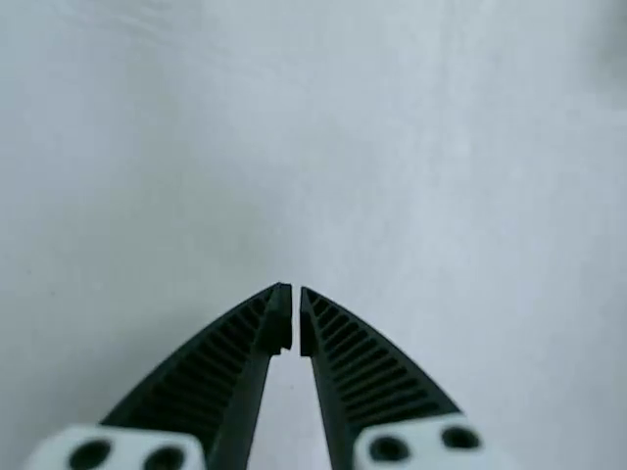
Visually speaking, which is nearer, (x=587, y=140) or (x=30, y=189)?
(x=587, y=140)

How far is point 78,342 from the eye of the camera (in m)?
0.182

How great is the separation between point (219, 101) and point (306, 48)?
4.3 centimetres

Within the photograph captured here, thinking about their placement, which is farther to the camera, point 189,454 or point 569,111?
point 569,111

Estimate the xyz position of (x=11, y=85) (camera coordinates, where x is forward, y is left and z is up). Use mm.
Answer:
(205, 141, 69)

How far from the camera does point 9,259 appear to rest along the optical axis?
192 millimetres

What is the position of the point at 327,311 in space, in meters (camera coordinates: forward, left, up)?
(0.117, -0.004, -0.021)

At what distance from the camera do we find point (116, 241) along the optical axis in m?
0.186

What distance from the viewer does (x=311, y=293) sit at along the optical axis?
0.127 m

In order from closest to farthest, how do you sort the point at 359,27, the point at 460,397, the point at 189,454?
the point at 189,454
the point at 460,397
the point at 359,27

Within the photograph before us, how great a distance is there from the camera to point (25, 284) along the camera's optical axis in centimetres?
18.9

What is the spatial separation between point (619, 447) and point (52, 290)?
22.3cm

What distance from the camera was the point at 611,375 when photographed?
0.502 ft

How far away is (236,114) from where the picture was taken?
0.188 m

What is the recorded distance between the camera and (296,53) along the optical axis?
0.620 feet

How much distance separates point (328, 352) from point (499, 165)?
11.0 cm

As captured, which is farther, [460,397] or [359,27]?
[359,27]

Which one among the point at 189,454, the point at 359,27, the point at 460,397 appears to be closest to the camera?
the point at 189,454

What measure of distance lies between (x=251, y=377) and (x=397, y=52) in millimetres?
145

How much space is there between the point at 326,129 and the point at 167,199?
0.073 metres

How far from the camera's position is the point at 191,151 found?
188 mm

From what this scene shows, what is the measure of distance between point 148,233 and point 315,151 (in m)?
0.078

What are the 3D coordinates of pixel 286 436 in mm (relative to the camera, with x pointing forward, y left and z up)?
(165, 10, -75)
